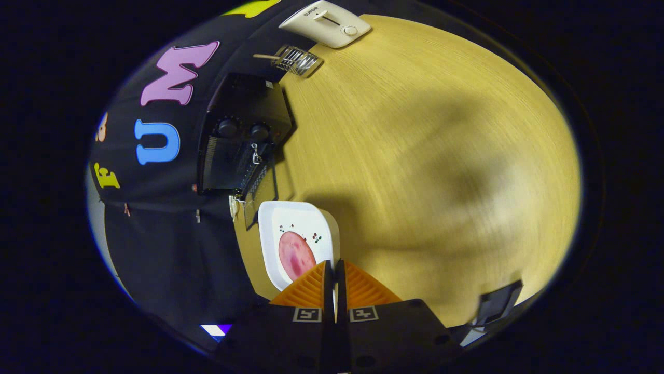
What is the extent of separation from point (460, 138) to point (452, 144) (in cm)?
1.2

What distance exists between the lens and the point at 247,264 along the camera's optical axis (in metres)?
0.663

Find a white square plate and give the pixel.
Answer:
(295, 221)

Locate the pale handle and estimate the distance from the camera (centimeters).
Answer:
(235, 206), 69.3 centimeters

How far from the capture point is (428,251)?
15.9cm

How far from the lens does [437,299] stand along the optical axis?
14.0 cm

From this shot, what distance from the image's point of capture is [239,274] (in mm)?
679

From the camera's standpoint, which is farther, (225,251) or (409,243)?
(225,251)

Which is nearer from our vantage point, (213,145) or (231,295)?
(213,145)

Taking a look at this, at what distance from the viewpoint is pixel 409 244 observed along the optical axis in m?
0.177

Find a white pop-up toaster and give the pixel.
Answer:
[327,22]

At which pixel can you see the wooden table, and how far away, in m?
[415, 156], 0.170 m

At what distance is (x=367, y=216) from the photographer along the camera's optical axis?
21.7cm

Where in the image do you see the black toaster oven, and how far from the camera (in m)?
[243,108], 0.241 m

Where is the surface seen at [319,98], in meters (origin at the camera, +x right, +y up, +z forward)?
(-0.032, 0.210, 0.280)

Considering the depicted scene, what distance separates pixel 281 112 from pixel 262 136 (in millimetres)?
76

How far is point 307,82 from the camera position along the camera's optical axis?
12.24 inches

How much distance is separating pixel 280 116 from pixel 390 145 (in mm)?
226

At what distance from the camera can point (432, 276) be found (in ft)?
0.498

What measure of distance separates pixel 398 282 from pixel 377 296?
12.7 cm

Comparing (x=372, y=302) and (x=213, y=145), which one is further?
(x=213, y=145)

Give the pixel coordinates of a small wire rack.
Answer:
(296, 59)

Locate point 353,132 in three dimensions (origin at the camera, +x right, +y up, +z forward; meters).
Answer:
(0.025, 0.101, 0.229)
